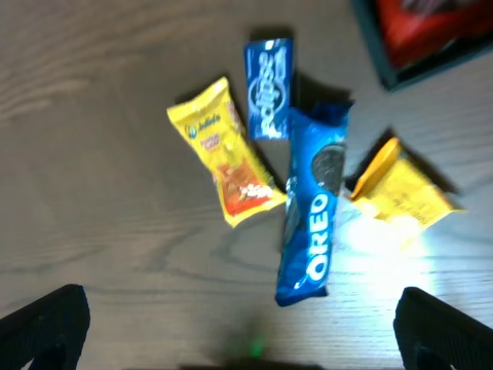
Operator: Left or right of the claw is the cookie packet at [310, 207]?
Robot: right
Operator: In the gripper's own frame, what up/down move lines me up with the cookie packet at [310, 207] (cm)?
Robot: 6.1 down
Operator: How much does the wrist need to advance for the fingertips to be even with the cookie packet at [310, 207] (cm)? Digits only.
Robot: 16.3
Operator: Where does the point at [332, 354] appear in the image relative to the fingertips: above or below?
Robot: below
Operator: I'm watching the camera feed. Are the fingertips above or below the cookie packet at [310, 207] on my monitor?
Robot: below
